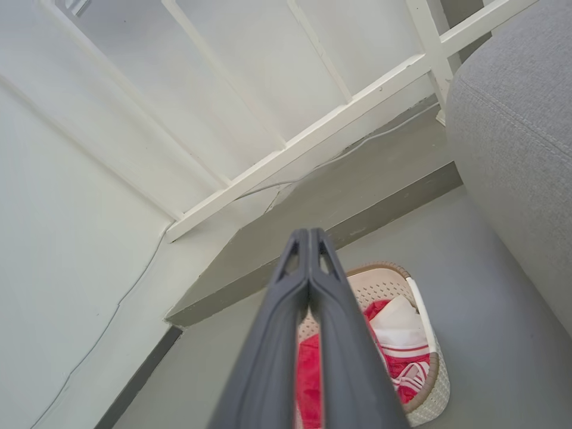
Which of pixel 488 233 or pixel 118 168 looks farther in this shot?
pixel 118 168

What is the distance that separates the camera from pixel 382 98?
0.665 metres

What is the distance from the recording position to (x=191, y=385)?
2.567ft

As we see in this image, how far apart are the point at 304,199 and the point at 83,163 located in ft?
2.002

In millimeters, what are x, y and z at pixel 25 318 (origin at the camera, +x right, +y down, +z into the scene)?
(-641, 257, 737)

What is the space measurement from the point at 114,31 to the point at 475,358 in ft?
3.658

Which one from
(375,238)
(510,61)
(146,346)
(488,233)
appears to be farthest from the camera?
(146,346)

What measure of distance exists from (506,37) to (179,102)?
0.855m

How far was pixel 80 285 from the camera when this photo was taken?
80.1 centimetres

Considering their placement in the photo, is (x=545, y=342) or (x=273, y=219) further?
(x=273, y=219)

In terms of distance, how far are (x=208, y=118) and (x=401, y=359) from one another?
858mm

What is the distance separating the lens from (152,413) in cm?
80.9

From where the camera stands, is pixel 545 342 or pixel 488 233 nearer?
pixel 545 342

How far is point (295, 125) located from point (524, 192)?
79.1 cm

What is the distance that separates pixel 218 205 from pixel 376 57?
2.089 ft

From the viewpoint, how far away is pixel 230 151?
102.7cm

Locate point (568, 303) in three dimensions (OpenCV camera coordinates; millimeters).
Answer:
(252, 79, 239)

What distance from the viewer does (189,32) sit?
0.597m

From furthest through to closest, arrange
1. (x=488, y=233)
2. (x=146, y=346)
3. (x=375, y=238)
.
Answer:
(x=146, y=346)
(x=375, y=238)
(x=488, y=233)

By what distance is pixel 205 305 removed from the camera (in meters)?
0.908

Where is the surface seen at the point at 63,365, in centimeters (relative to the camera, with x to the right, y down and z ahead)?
(-59.0, 40.3, 79.1)

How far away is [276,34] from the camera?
0.825 metres

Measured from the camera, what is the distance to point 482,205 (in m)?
0.402
